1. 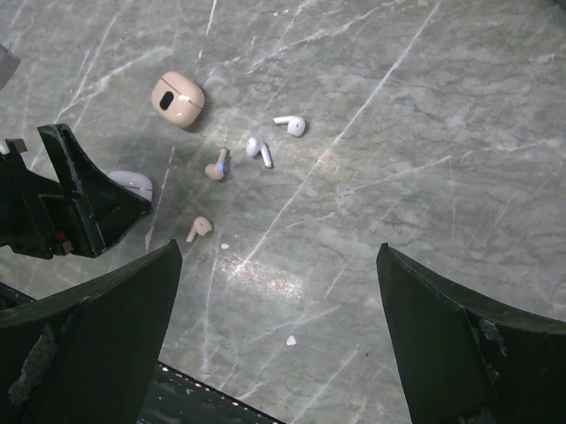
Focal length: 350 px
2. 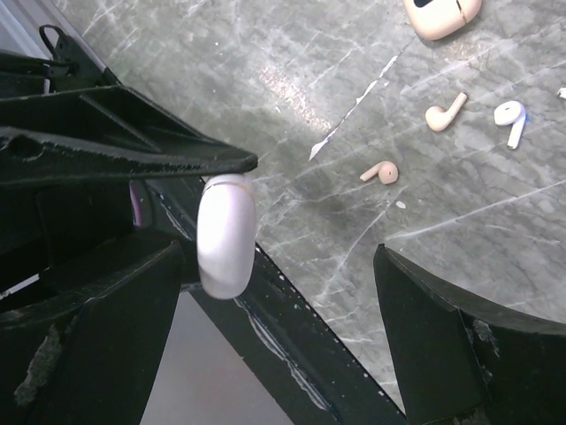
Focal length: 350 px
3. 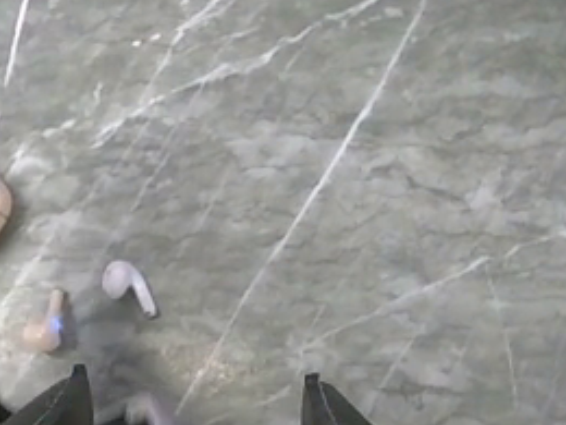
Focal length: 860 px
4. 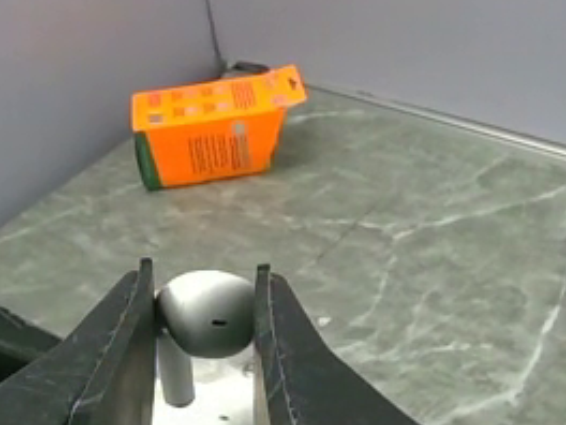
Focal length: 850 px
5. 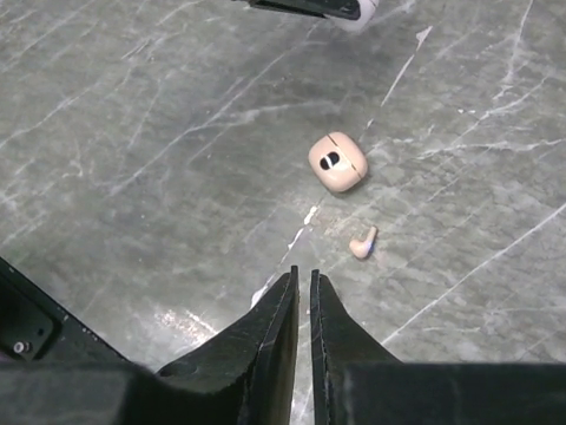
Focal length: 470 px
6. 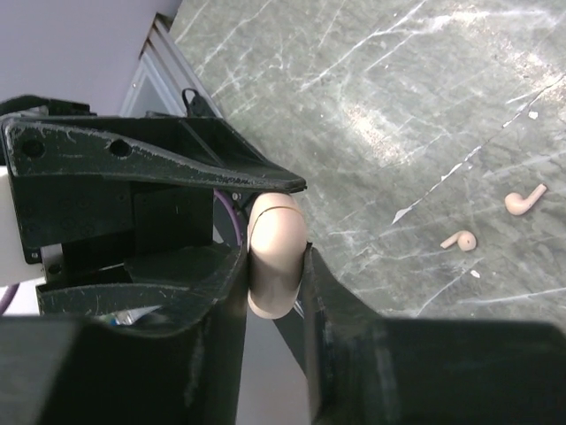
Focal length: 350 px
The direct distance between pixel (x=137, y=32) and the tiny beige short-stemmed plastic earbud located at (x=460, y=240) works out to 630 millimeters.
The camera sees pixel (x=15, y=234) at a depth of 163 millimeters.
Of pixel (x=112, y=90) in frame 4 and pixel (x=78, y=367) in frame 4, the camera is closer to pixel (x=78, y=367) in frame 4.
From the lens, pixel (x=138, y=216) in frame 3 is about 420 millimeters away.
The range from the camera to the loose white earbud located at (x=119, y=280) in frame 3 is 399 millimeters.
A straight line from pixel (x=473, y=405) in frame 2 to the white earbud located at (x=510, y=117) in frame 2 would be 219 millimeters long.
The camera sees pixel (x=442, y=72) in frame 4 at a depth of 850 millimeters.
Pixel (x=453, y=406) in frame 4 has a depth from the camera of 569 millimeters.
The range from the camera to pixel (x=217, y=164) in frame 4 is 792 millimeters.
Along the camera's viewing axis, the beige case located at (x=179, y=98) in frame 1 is 327 millimeters out.
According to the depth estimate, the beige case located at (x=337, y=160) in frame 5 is 414 millimeters from the camera.
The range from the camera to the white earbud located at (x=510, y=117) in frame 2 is 230 millimeters.
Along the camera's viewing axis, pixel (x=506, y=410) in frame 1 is 63 millimeters out.
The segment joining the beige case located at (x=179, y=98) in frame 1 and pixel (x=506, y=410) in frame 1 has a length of 333 millimeters.
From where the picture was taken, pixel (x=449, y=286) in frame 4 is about 659 millimeters away.
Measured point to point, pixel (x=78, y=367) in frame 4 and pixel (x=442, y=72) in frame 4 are 790 millimeters apart.
